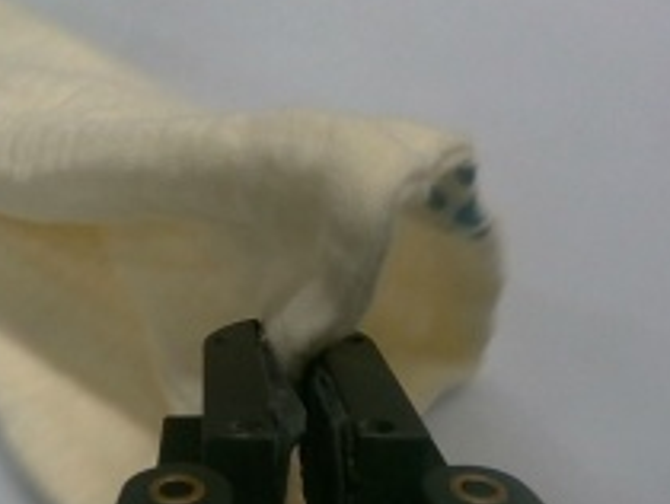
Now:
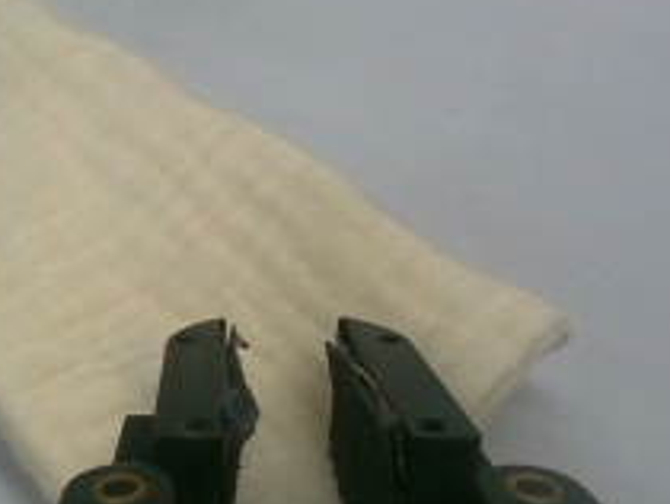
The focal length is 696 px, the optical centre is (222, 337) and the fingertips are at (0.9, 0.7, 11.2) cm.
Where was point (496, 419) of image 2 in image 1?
[435, 418]
